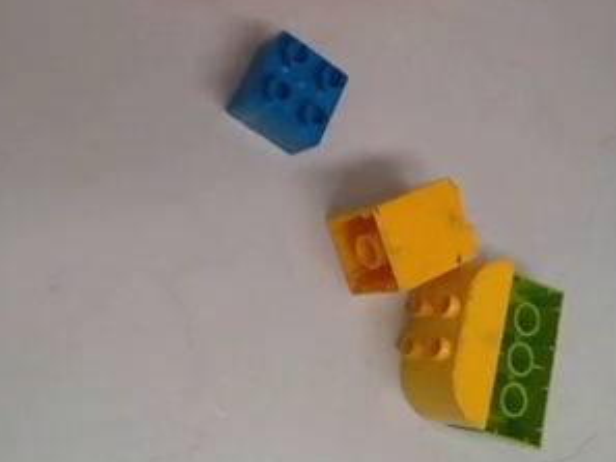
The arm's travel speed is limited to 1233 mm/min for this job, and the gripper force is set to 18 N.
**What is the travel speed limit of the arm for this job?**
1233 mm/min.

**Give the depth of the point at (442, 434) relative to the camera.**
It's 0.330 metres away.

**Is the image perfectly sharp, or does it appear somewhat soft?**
The image appears somewhat soft, with fine details slightly blurred.

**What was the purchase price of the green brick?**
The price of the green brick cannot be determined from the photo.

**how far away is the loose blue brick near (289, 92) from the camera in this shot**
Roughly 0.282 metres.

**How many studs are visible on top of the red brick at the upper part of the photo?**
The brick at the upper part of the photo is blue rather than red, and four studs are visible on it.

